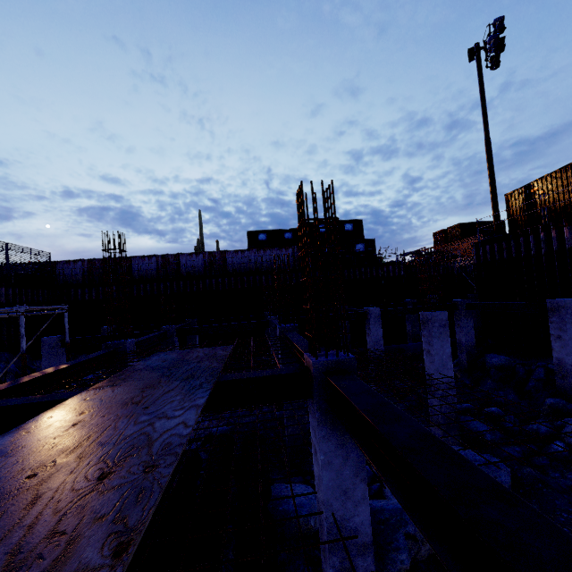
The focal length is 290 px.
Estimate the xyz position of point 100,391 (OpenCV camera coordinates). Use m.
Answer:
(-2.34, 1.33, 3.61)

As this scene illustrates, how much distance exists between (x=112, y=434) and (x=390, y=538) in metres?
4.62

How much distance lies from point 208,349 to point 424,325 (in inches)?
286

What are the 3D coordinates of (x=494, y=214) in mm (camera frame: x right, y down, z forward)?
(11418, -3937, 15648)

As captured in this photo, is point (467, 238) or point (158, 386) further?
point (467, 238)

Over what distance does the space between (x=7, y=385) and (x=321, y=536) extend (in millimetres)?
5338

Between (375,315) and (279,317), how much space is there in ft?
23.5

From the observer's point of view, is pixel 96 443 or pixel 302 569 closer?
pixel 96 443

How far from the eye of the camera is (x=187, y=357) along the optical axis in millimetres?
5395

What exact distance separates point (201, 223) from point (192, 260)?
49.9 feet

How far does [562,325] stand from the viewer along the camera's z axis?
33.0 ft

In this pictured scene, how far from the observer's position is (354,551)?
12.3 ft

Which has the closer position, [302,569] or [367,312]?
[302,569]

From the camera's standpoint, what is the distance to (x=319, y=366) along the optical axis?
381 cm

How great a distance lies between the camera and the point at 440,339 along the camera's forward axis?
9359mm

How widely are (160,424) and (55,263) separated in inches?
1117

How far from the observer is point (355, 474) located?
3.80 m

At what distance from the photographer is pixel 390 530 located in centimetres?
449

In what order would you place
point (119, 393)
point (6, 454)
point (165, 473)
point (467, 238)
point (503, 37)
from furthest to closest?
point (467, 238) > point (503, 37) > point (119, 393) > point (6, 454) > point (165, 473)

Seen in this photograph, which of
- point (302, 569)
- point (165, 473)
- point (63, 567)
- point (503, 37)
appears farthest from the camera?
point (503, 37)

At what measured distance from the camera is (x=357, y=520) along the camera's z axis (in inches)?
148

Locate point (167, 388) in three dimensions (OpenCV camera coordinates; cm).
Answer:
(-144, 125, 348)

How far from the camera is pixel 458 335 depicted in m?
15.2
